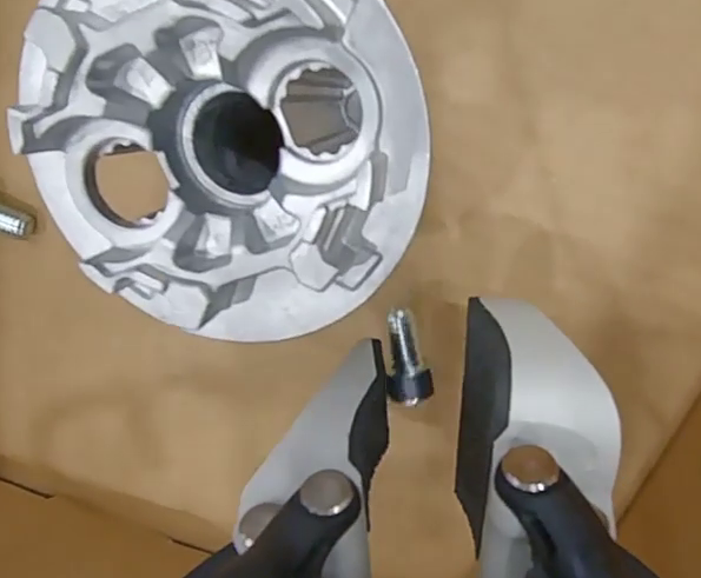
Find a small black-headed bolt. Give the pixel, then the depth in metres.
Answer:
(409, 363), 0.118 metres

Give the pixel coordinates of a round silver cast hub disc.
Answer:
(216, 133)

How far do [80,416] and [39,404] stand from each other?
1.3 centimetres

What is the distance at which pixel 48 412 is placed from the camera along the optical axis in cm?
18.2

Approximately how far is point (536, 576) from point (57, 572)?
15.1cm

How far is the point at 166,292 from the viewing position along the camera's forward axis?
0.09 meters

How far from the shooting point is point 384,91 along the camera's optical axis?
78 millimetres

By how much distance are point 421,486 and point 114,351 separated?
9.5cm

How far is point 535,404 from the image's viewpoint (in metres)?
0.09

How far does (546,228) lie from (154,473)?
138mm

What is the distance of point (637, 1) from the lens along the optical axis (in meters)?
0.11

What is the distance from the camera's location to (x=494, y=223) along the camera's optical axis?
13.4 centimetres

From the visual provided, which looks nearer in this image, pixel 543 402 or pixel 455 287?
pixel 543 402

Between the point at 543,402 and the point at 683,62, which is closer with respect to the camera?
the point at 543,402

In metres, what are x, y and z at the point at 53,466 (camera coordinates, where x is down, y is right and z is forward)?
(0.057, -0.093, 0.189)

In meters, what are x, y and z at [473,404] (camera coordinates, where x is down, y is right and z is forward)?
(0.023, 0.022, 0.104)

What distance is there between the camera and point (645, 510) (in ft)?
0.49

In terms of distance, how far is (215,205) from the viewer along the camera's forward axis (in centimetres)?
9.0
